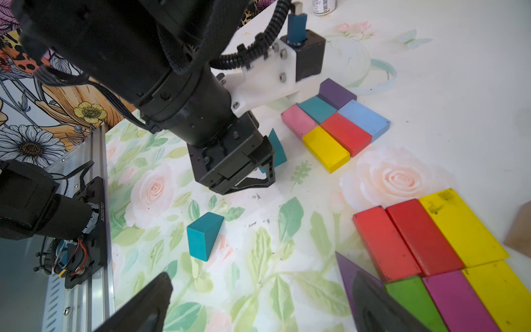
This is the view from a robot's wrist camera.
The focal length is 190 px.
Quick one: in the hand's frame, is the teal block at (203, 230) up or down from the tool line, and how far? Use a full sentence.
The up/down move of the end effector in its own frame that lines it up with the teal block at (203, 230) is 7.4 cm down.
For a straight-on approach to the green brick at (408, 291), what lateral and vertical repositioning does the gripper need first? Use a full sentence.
Relative to where the gripper currently aims, the green brick at (408, 291) lies 12.0 cm to the right and 6.0 cm down.
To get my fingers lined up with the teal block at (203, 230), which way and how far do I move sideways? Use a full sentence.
Centering the tool tip on the teal block at (203, 230) calls for a sideways translation of 7.2 cm to the left.
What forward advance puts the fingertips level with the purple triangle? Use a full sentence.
For the fingertips to be even with the purple triangle, the arm must advance 4.6 cm.
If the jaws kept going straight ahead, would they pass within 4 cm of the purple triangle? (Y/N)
N
